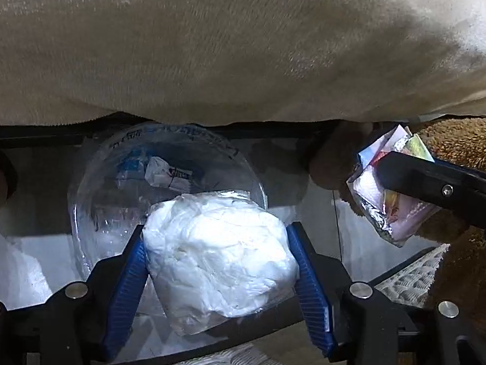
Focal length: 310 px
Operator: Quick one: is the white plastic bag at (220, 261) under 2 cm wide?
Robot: nope
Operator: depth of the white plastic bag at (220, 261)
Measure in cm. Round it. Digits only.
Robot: 10
